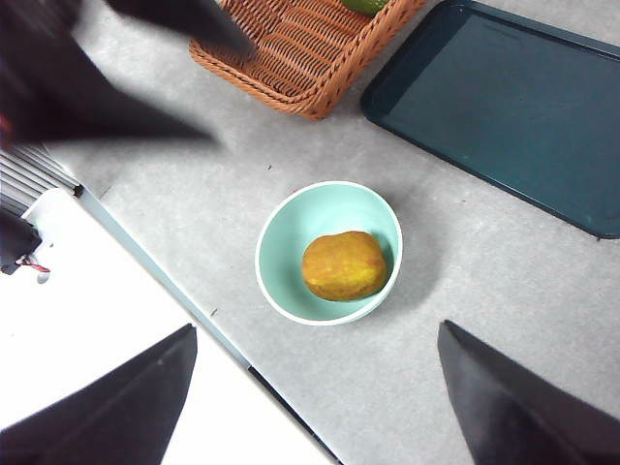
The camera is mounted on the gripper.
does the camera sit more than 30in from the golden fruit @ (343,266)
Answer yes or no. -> No
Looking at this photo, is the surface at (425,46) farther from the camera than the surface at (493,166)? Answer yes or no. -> Yes
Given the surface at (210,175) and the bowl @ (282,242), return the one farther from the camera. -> surface at (210,175)
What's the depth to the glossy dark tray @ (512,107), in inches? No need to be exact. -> 15
